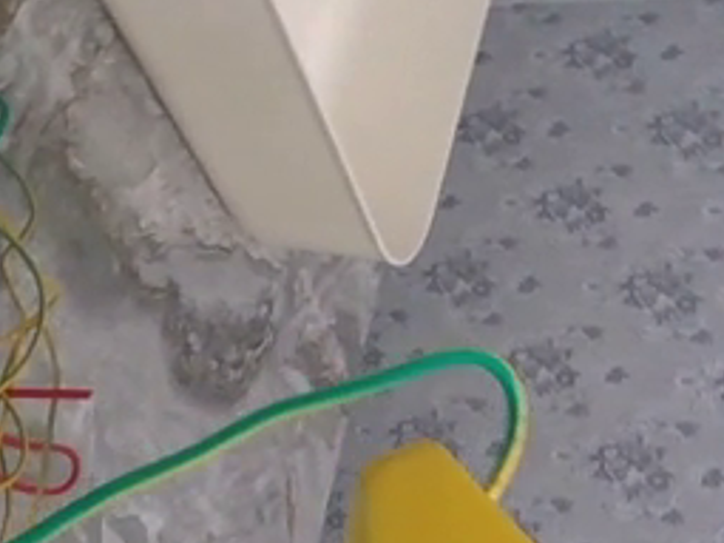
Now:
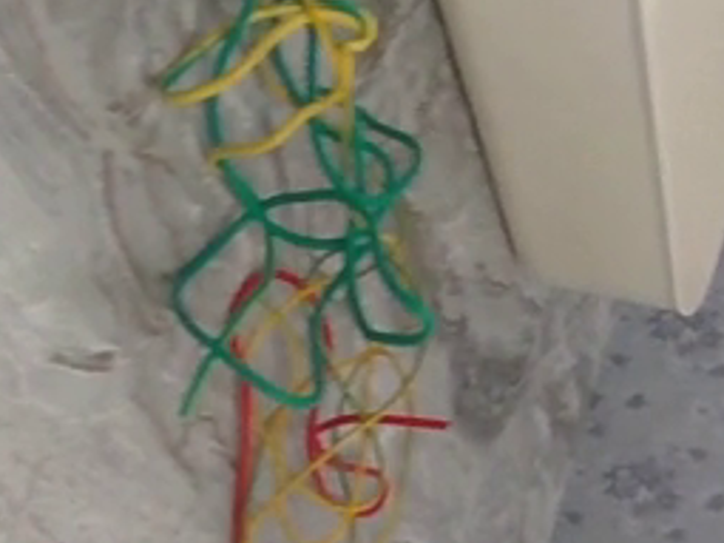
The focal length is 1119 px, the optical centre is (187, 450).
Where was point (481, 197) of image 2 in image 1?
[176, 160]
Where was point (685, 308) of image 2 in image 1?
[398, 258]
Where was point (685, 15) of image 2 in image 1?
out of view
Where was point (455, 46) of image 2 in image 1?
[108, 7]
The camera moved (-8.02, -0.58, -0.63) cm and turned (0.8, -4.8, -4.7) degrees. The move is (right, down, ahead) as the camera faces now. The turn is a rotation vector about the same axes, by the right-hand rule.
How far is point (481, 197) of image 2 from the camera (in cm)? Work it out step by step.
In image 1: (176, 160)
Lens distortion: small
With the camera's turn undone = (176, 160) rotated by (-0.8, 4.8, 4.7) degrees = (293, 180)
Shift in x = 293 - 481 = -188 px
Pixels from centre = 293 - 187 = 106 px
Depth = (focal length * move right - pixels from centre * move ahead) / shift = (1119 * (-8.02) - 106 * (-0.63)) / (-188) = (-8974.38 - (-66.78)) / (-188) = -8907.6 / (-188) = 47.4 cm
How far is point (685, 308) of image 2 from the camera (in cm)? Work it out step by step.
In image 1: (398, 258)
Lens distortion: small
With the camera's turn undone = (398, 258) rotated by (-0.8, 4.8, 4.7) degrees = (511, 292)
Shift in x = 511 - 685 = -174 px
Pixels from centre = 511 - 187 = 324 px
Depth = (focal length * move right - pixels from centre * move ahead) / shift = (1119 * (-8.02) - 324 * (-0.63)) / (-174) = (-8974.38 - (-204.12)) / (-174) = -8770.26 / (-174) = 50.4 cm
